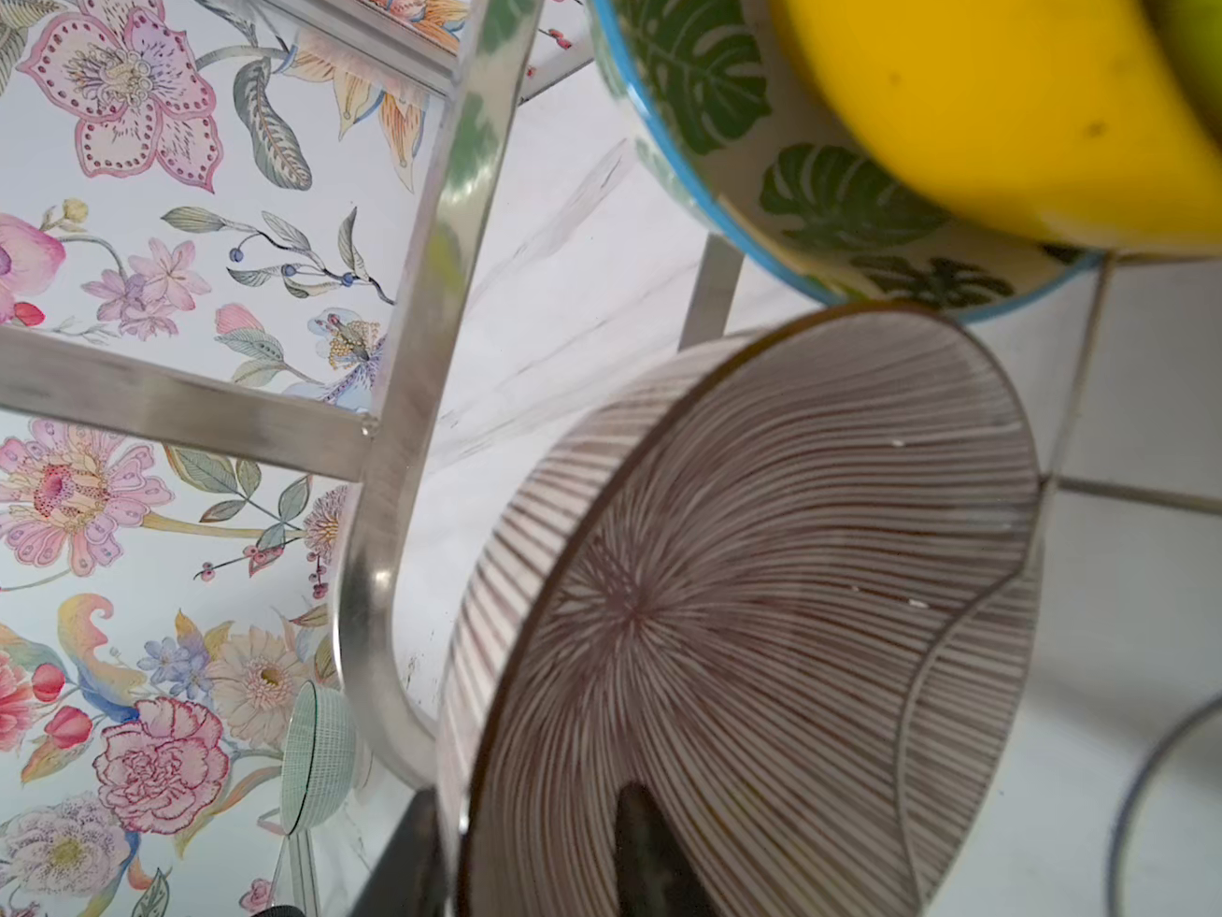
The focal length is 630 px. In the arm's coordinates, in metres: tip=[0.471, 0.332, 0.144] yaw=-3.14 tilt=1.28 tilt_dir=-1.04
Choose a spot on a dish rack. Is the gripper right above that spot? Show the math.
Dish rack: pixel (151, 407)
Going straight down, the gripper lands at: (744, 820)
Offset right in the picture ≈ -0.016 m
Offset up in the picture ≈ 0.058 m
Picture right, in the arm's axes = (cos(yaw), sin(yaw)) = (cos(-3.14), sin(-3.14)) = (-1.000, -0.002)
Picture up, in the arm's axes = (-sin(yaw), cos(yaw)) = (0.002, -1.000)
Move = offset right × picture right + offset up × picture up = -0.016 × (-1.000, -0.002) + 0.058 × (0.002, -1.000) = (0.016, -0.058) m
Target = tip + move = (0.471, 0.332) + (0.016, -0.058) = (0.487, 0.274) m
Length of the move = √(0.016² + (-0.058)²) = 0.060 m
Lined up (within 0.02 m)? 0.060 ≥ 0.02, so no
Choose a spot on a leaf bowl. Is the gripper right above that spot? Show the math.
Leaf bowl: pixel (744, 146)
Going straight down, the gripper lands at: (744, 820)
Offset right in the picture ≈ 0.059 m
Offset up in the picture ≈ 0.078 m
Picture right, in the arm's axes = (cos(yaw), sin(yaw)) = (cos(-3.14), sin(-3.14)) = (-1.000, -0.002)
Picture up, in the arm's axes = (-sin(yaw), cos(yaw)) = (0.002, -1.000)
Move = offset right × picture right + offset up × picture up = 0.059 × (-1.000, -0.002) + 0.078 × (0.002, -1.000) = (-0.059, -0.078) m
Target = tip + move = (0.471, 0.332) + (-0.059, -0.078) = (0.412, 0.254) m
Length of the move = √((-0.059)² + (-0.078)²) = 0.098 m
Lined up (within 0.02 m)? 0.098 ≥ 0.02, so no
